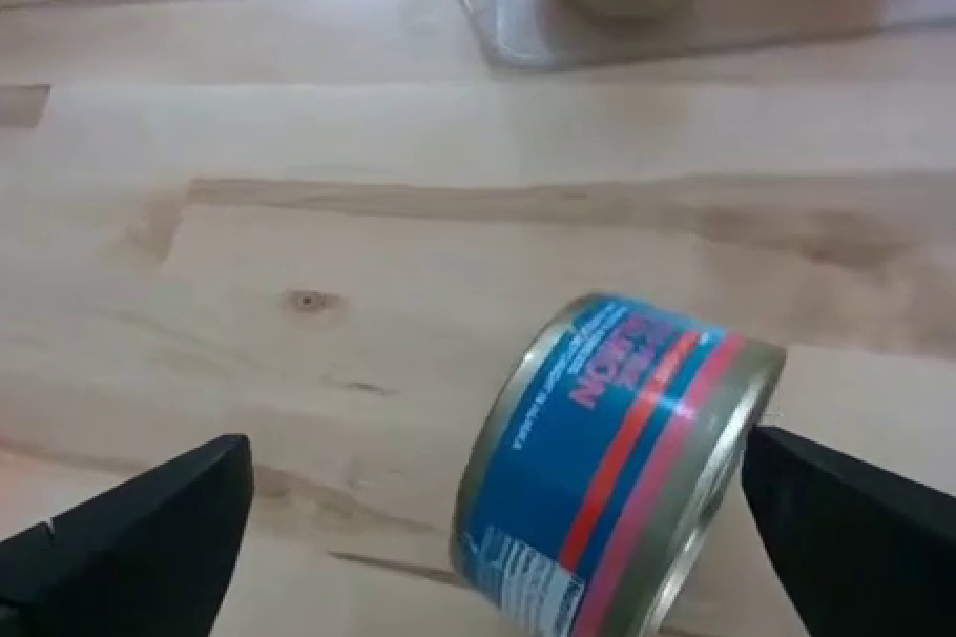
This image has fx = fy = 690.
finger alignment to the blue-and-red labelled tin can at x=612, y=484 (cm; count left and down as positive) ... -2, 1
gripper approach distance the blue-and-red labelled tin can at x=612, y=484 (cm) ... 1
